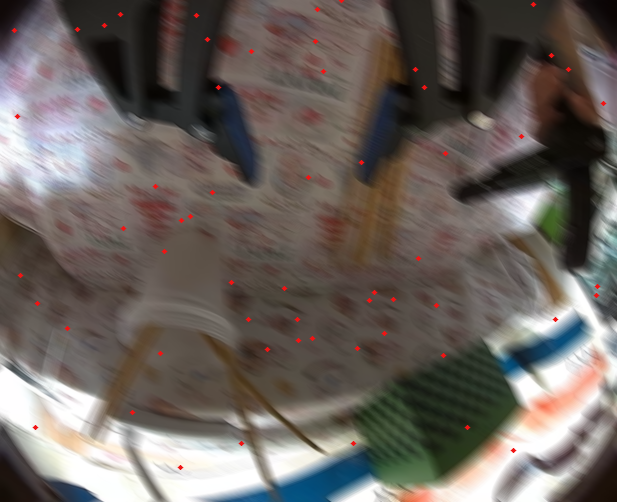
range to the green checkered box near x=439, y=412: 0.164 metres
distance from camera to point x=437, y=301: 0.321 metres
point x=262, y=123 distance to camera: 0.157 metres
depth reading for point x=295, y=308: 0.273 metres
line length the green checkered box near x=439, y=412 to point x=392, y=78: 0.305 metres
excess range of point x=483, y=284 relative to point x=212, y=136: 0.310 metres
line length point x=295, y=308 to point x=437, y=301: 0.221 metres
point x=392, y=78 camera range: 0.144 metres
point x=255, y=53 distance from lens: 0.120 metres
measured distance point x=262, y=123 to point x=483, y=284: 0.489 metres
